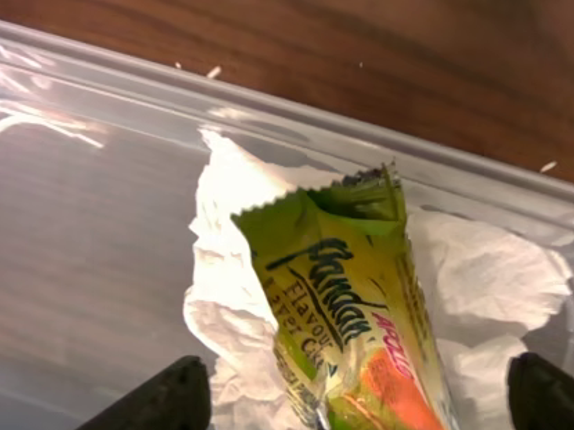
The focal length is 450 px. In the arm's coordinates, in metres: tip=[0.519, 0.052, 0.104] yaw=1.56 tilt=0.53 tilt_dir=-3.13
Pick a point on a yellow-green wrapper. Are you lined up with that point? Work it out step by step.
Yellow-green wrapper: at (356, 349)
Going straight down, the gripper lands at: (353, 336)
Offset right in the picture ≈ 0.001 m
Offset up in the picture ≈ -0.004 m
Picture right, in the arm's axes = (cos(yaw), sin(yaw)) = (cos(1.56), sin(1.56)) = (0.011, 1.000)
Picture up, in the arm's axes = (-sin(yaw), cos(yaw)) = (-1.000, 0.011)
Move = offset right × picture right + offset up × picture up = 0.001 × (0.011, 1.000) + (-0.004) × (-1.000, 0.011) = (0.004, 0.001) m
Target = tip + move = (0.519, 0.052) + (0.004, 0.001) = (0.523, 0.053) m
Length of the move = √(0.004² + 0.001²) = 0.004 m
Lined up (within 0.02 m)? 0.004 < 0.02, so yes
